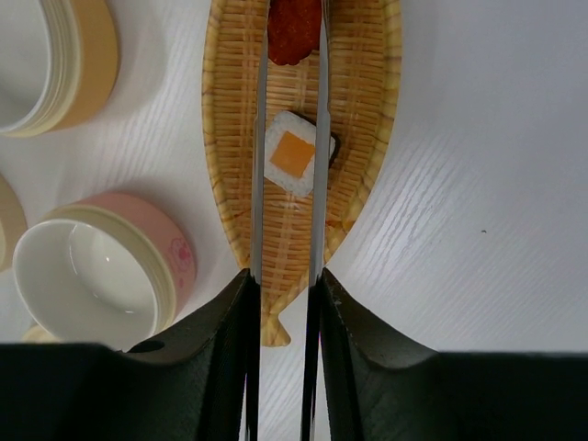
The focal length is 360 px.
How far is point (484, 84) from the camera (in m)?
0.20
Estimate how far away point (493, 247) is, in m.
0.23
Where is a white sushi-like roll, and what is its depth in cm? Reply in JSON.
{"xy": [290, 135], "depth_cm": 20.5}
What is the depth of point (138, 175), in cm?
26.4
